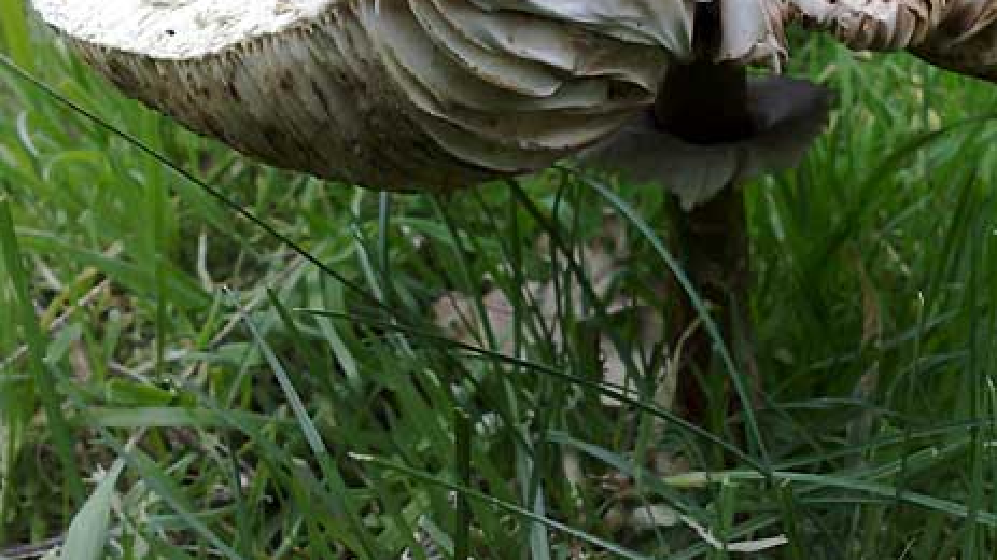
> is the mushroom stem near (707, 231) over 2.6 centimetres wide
nope
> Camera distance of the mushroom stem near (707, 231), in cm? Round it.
35 centimetres
